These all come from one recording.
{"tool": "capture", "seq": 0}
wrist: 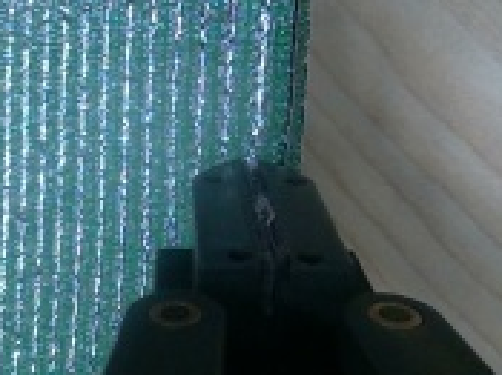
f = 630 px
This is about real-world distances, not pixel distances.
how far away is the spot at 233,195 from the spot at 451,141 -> Around 7.6 cm.
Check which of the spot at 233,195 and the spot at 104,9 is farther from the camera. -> The spot at 104,9.
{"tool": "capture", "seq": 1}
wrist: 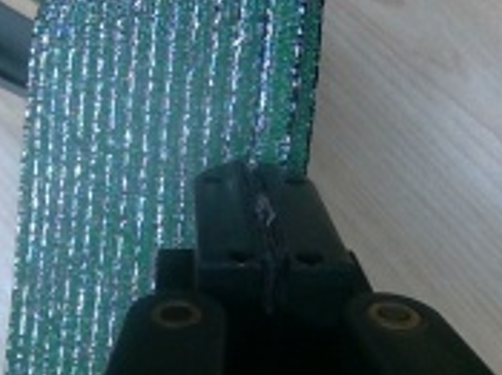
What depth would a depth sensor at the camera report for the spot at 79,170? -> Around 16.2 cm.
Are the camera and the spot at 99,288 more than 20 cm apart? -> No.
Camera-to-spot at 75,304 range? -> Around 16.2 cm.
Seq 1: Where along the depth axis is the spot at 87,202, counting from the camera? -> Around 16.0 cm.
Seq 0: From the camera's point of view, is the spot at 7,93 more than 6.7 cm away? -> Yes.
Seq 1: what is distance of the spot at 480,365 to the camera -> Around 6.7 cm.
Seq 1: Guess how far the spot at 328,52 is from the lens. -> Around 25.1 cm.
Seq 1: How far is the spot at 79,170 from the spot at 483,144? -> Around 16.9 cm.
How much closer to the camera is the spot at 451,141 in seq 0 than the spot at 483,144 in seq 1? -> 10.0 cm.
